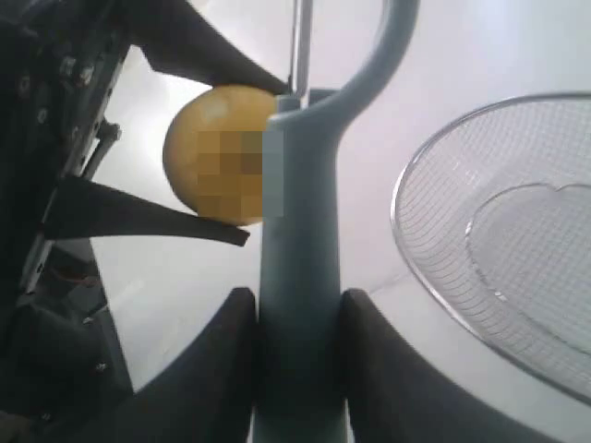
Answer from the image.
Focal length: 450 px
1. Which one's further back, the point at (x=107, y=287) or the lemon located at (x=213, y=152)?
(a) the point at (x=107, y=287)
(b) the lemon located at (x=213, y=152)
(a) the point at (x=107, y=287)
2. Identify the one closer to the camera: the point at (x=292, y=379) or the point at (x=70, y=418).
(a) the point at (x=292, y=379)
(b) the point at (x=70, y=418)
(a) the point at (x=292, y=379)
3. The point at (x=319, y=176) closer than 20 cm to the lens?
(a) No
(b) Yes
(b) Yes
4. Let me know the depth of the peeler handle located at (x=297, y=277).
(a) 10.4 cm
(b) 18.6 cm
(a) 10.4 cm
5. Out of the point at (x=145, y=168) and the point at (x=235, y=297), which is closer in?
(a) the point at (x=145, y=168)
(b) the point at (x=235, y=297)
(b) the point at (x=235, y=297)
